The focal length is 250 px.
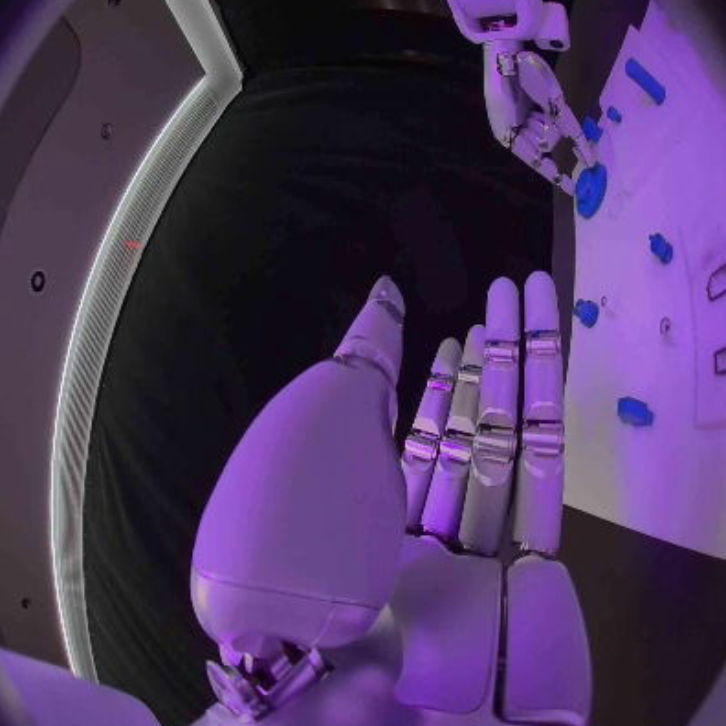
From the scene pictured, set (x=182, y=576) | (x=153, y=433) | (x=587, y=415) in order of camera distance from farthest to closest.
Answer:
(x=153, y=433)
(x=182, y=576)
(x=587, y=415)

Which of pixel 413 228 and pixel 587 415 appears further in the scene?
pixel 413 228

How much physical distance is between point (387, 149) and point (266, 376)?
73.3 centimetres

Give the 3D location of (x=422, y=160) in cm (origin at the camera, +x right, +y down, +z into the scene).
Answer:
(19.5, -55.1, 72.8)

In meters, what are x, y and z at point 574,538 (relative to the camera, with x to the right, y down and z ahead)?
(0.179, 0.115, 0.140)

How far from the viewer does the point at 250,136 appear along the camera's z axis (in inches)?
37.65

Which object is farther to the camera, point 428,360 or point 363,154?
point 363,154

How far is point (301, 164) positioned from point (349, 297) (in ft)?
1.73

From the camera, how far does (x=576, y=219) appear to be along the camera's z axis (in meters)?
0.25

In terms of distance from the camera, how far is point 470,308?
1.990 ft

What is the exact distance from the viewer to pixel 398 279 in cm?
65.9

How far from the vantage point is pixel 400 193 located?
71.5 cm

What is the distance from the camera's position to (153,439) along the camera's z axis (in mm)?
705

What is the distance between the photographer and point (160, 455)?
68.3 centimetres

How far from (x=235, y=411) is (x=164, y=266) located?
2.435 feet

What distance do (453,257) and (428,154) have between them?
34.9 centimetres

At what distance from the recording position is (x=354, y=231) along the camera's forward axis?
713 millimetres

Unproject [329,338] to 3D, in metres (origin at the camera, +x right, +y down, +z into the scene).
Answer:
(-0.090, -0.053, 0.658)

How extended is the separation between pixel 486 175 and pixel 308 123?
741 mm

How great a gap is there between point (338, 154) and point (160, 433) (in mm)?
1027

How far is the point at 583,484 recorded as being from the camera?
0.15 metres

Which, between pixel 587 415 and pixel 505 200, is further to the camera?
pixel 505 200

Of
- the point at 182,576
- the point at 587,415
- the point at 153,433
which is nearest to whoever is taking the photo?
the point at 587,415
